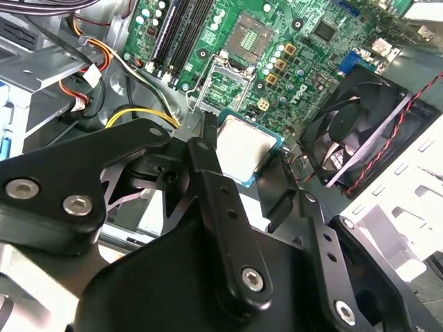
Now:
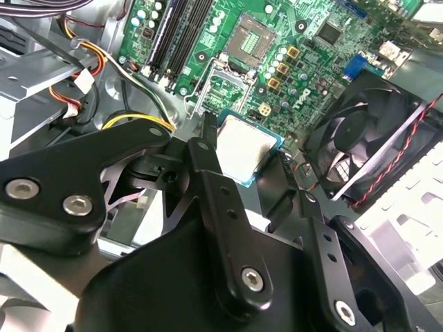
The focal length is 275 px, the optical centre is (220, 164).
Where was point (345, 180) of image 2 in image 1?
[339, 168]
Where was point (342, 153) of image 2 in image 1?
[337, 144]
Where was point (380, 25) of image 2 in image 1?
[373, 23]
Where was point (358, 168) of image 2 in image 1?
[351, 156]
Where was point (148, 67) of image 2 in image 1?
[152, 63]
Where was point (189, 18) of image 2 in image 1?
[191, 16]
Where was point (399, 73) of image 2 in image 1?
[390, 68]
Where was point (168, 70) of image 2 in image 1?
[171, 67]
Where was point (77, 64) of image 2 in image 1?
[86, 60]
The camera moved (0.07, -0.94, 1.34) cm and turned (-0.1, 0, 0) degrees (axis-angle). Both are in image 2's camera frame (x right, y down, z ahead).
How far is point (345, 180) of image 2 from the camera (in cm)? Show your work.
Same point in image 1: (339, 168)
Lens distortion: small
Corrected for the turn = (339, 168) rotated by (0.1, 0, 0) degrees = (339, 168)
Parallax in y = 168 - 180 = -12 px
Pixels from centre = 168 - 164 = 4 px
Depth = (focal length * move down - pixels from centre * move ahead) / parallax = (275 * (-0.94) - 4 * 1.34) / (-12) = (-258.5 - 5.36) / (-12) = -263.86 / (-12) = 22.0 cm
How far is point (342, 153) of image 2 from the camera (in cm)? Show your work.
Same point in image 1: (337, 144)
Lens distortion: small
Corrected for the turn = (337, 144) rotated by (0.1, 0, 0) degrees = (337, 144)
Parallax in y = 144 - 153 = -9 px, too small to triangulate
Estimated depth: about 23.6 cm
